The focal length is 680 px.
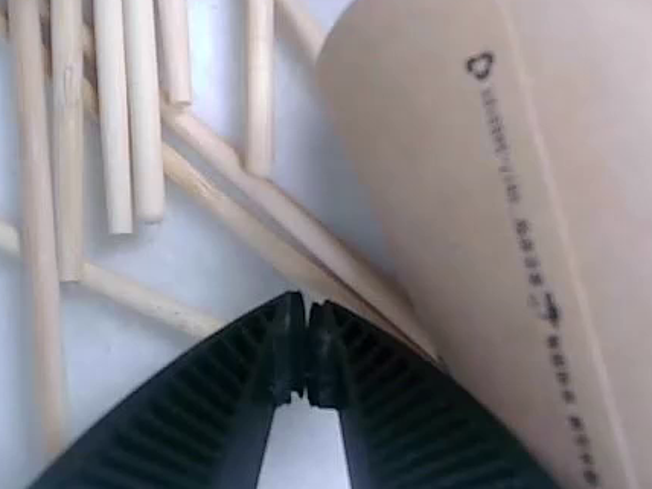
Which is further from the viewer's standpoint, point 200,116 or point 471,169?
point 200,116

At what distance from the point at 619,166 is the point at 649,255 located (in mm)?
12

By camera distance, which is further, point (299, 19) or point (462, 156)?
point (299, 19)

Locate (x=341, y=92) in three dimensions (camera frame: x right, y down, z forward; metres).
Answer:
(0.003, -0.026, 0.116)

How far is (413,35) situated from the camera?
0.339ft

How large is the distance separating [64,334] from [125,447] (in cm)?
5.6

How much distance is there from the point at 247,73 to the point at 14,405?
0.083 meters

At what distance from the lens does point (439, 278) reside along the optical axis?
0.105m

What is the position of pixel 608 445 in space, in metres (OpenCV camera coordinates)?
(0.036, 0.026, 0.087)

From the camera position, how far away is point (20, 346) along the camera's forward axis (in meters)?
0.143

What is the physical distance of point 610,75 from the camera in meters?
0.090

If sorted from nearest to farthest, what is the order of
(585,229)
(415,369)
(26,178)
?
(585,229) → (415,369) → (26,178)

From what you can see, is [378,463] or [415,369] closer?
[378,463]

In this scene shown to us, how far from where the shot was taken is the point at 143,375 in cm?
14.3

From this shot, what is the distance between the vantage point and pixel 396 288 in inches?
5.69

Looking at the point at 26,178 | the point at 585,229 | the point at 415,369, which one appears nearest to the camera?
the point at 585,229

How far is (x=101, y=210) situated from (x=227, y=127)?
0.104 ft

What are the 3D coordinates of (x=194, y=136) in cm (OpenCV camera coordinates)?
(-2.7, -2.3, 14.4)

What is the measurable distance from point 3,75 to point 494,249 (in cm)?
11.0

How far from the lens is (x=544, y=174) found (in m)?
0.092

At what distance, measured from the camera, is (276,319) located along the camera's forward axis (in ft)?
0.409

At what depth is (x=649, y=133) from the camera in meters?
0.087
